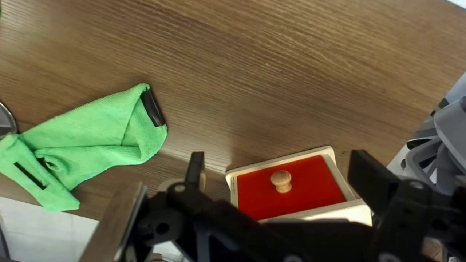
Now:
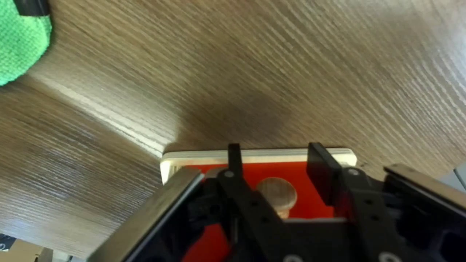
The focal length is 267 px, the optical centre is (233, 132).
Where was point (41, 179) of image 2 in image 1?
hidden
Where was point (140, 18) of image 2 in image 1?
[200, 113]
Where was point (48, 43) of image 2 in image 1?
[166, 134]
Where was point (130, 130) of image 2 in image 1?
[207, 163]
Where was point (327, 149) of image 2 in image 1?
[314, 149]
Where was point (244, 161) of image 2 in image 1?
[268, 166]
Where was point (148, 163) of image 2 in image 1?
[220, 178]
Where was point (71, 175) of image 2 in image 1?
hidden
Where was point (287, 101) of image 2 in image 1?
[281, 129]
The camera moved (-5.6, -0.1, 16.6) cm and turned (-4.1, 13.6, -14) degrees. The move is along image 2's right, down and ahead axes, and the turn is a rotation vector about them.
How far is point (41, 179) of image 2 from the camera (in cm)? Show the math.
In image 1: hidden, so can't triangulate
Depth ≈ 21.5 cm
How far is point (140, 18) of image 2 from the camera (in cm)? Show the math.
In image 1: (200, 113)
Lens distortion: small
With the camera's turn undone = (200, 113) rotated by (4.1, -13.6, 14) degrees = (141, 76)
Shift in y = 76 - 18 = 58 px
Pixels from centre = 76 - 132 = -56 px
Depth = (focal length * move down - pixels from centre * move ahead) / shift = (267 * (-0.1) - (-56) * 16.6) / 58 = (-26.7 - (-929.6)) / 58 = 902.9 / 58 = 15.6 cm
